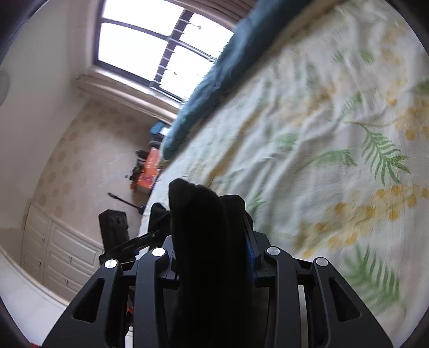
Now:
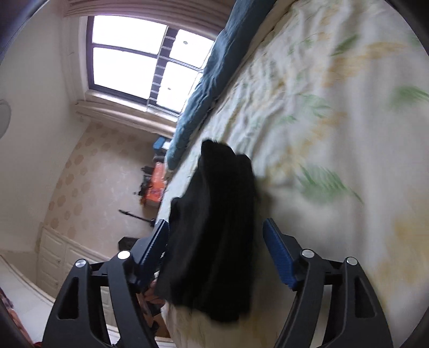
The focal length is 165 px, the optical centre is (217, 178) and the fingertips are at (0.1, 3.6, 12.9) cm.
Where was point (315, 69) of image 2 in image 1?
[382, 96]
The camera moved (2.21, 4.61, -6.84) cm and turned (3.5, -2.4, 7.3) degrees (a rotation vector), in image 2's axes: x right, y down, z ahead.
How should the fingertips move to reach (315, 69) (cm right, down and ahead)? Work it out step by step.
Match in image 1: (382, 96)
Lens distortion: too large to triangulate
Depth by eye ≈ 13.8 cm
Right of the camera ≈ 11.8 cm
Down from the camera ≈ -13.2 cm
Offset = (right, down, depth) − fingertips = (11.8, -13.2, 13.8) − (0.1, 3.6, 12.9) = (11.7, -16.8, 0.9) cm
Would closing now pinch that exact spot? no
